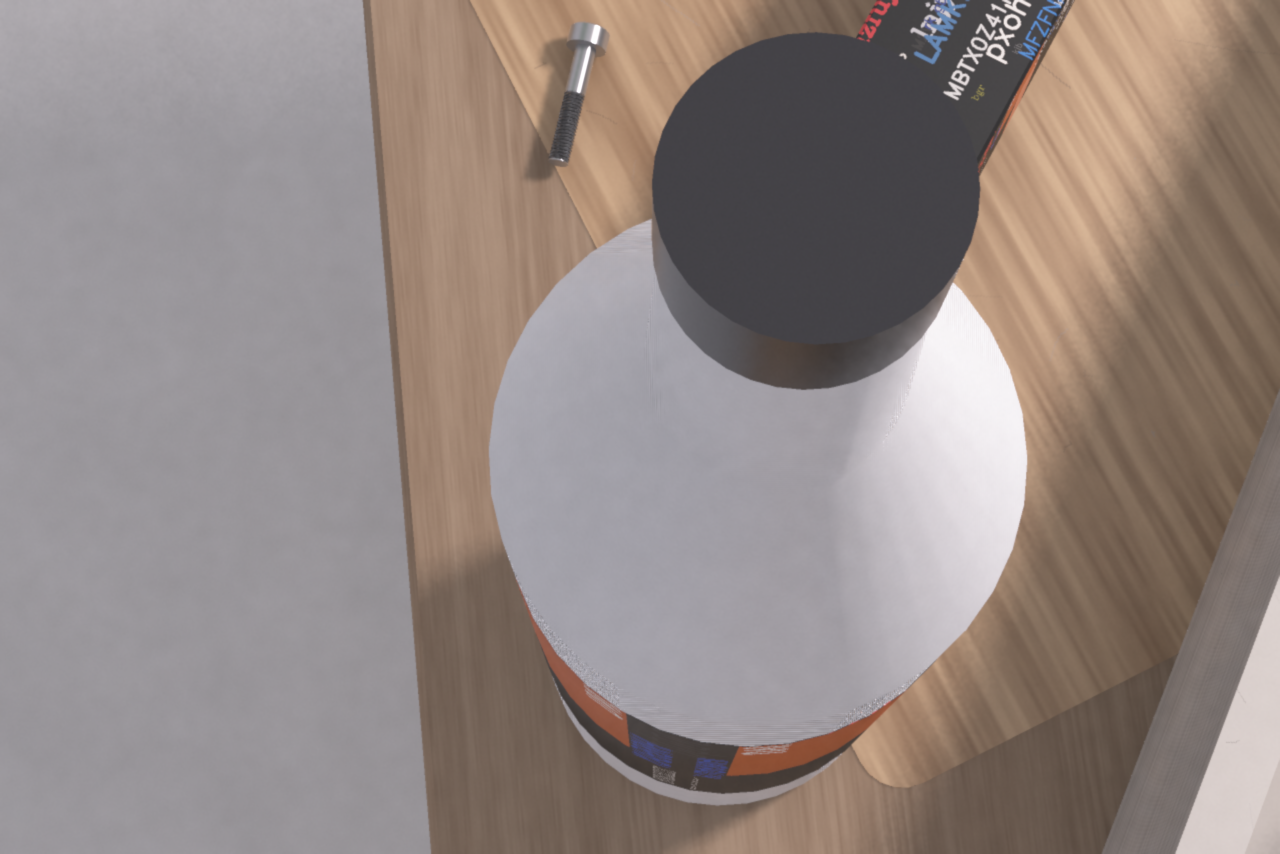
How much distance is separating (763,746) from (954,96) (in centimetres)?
18.4

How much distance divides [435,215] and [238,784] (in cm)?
88.4

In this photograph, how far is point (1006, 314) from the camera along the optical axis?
51.5 cm

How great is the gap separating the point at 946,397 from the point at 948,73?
0.695 ft

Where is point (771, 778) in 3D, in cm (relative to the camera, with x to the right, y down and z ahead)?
(2.5, 6.6, 42.1)

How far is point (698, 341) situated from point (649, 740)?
0.165 metres

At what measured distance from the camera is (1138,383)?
0.511m

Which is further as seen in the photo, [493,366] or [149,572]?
[149,572]

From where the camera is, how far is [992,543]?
1.005 feet

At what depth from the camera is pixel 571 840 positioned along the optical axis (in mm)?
489

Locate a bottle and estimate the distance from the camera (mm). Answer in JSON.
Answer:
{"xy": [764, 429], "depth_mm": 237}

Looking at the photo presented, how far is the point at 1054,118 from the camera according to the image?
525 millimetres

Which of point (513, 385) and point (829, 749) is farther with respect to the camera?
point (829, 749)

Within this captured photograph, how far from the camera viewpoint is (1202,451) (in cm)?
50.7

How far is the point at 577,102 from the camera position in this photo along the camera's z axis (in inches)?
20.45

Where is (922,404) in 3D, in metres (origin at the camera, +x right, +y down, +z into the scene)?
(0.034, -0.003, 0.271)

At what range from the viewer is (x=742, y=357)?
0.212m
